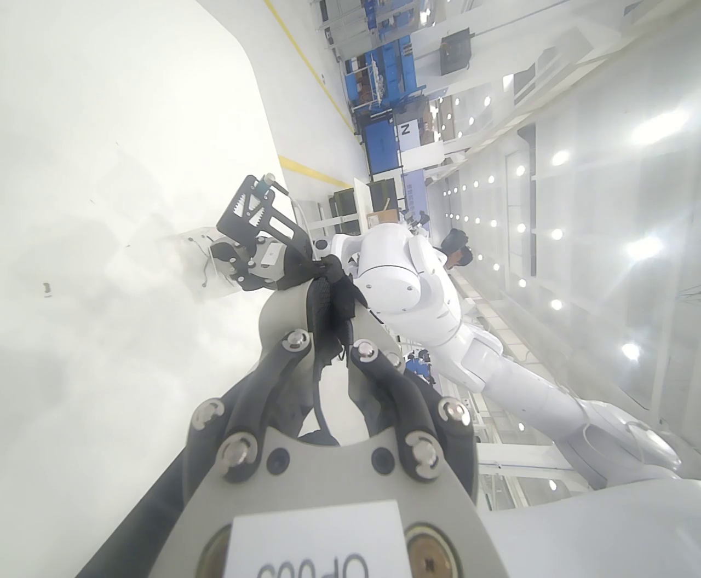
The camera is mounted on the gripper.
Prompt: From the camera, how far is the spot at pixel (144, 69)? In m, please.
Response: approx. 0.30m

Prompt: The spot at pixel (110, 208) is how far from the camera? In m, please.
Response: approx. 0.25m

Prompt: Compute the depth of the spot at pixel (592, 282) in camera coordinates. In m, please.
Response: approx. 4.17m

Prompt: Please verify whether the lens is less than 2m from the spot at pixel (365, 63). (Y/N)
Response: N

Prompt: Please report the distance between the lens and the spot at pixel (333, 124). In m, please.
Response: approx. 3.87m

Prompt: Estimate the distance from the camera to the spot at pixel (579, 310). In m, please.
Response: approx. 4.44m

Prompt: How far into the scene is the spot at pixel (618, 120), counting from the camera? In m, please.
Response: approx. 3.62m

